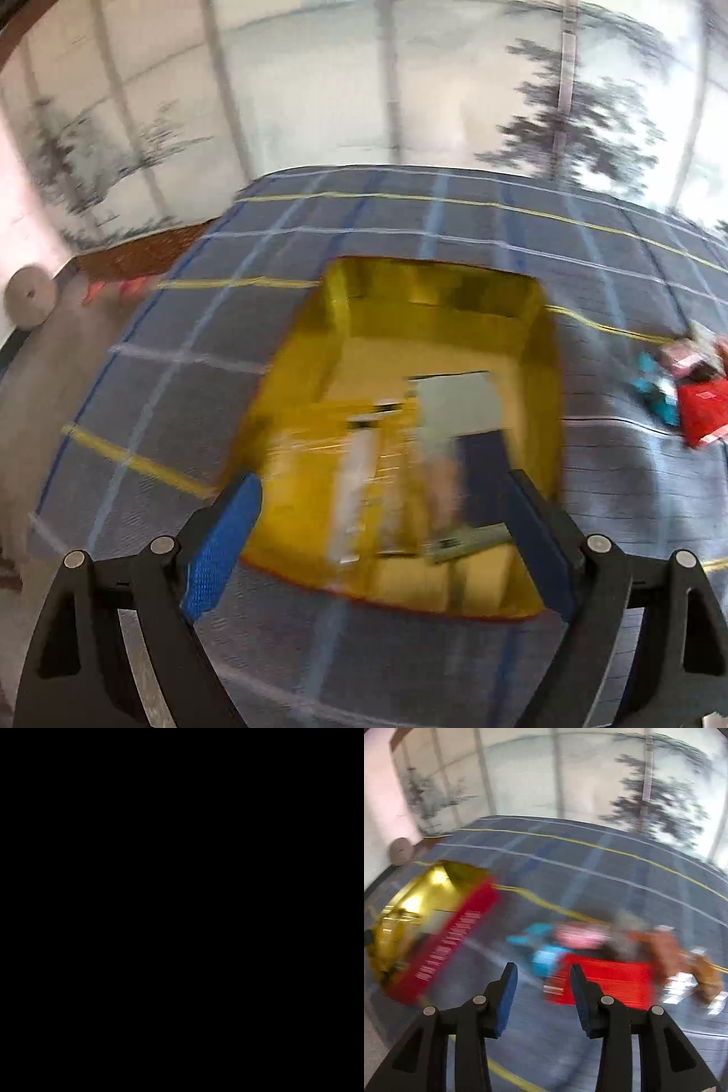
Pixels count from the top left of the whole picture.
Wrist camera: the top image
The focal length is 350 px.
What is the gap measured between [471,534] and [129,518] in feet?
0.810

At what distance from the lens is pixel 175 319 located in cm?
34.1

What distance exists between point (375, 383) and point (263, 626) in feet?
0.613

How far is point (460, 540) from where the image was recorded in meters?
0.165

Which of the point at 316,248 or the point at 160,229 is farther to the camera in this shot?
the point at 160,229

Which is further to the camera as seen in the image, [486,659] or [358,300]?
[358,300]

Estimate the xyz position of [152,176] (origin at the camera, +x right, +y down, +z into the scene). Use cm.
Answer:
(-86.1, -76.6, 105.5)

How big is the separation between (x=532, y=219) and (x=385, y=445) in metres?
0.383

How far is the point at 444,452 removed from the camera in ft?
0.641

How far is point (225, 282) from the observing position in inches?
14.51

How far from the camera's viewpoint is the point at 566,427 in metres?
0.212

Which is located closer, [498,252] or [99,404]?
[99,404]

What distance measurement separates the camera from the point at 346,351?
0.919 feet

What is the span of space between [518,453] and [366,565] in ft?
0.398

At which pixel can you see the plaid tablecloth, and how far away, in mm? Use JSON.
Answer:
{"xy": [427, 236], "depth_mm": 378}

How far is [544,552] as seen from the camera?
6.9 cm

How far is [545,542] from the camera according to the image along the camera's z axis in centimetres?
6.9

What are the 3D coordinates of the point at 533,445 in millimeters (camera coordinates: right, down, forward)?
(112, 53, 205)
